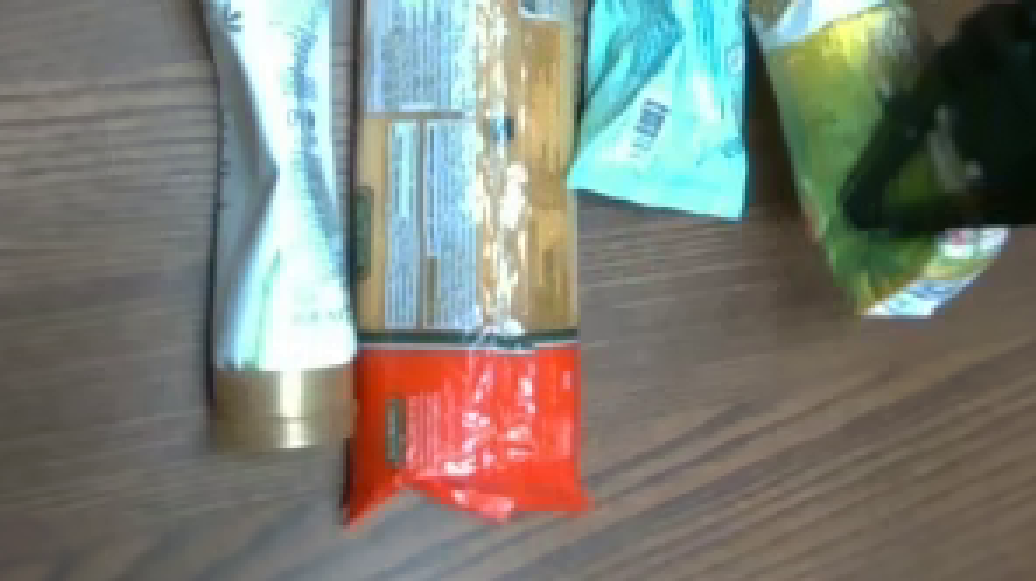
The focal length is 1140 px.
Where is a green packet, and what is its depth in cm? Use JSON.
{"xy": [666, 50], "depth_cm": 44.2}
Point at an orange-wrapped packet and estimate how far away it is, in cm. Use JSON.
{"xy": [463, 204], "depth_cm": 40.6}
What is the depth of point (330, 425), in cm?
38.6
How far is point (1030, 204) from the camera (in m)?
0.36
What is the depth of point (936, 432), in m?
0.49
